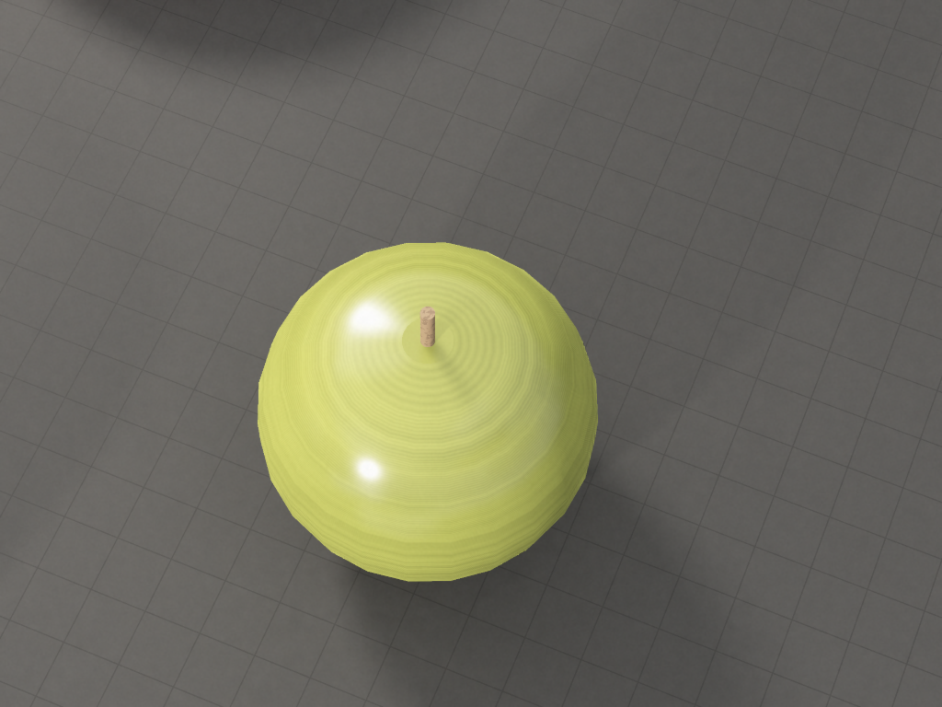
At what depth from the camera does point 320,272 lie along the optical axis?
450mm

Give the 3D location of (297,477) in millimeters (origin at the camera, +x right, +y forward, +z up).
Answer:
(-30, 387, -21)

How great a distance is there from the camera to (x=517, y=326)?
38.6 centimetres

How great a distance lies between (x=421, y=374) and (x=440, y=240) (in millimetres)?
80

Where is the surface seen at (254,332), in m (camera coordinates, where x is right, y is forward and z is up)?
(-0.043, 0.444, 0.004)

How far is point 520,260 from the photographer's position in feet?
1.483

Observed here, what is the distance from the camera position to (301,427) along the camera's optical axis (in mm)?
384

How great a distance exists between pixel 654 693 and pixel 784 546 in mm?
39

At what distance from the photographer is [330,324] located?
0.386 metres

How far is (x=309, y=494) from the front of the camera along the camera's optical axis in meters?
0.388

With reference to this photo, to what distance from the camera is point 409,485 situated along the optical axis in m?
0.378

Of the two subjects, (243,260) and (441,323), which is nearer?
(441,323)

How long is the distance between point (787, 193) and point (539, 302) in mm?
88

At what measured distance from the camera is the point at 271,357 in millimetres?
396

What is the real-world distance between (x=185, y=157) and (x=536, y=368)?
0.113 meters

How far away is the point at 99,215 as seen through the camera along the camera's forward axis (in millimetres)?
455

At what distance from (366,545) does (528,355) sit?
0.142ft

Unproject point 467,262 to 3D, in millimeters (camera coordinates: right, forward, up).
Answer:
(-1, 393, 16)

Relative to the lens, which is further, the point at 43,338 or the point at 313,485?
the point at 43,338

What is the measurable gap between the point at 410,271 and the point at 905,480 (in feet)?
0.361

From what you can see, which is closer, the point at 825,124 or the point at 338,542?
the point at 338,542
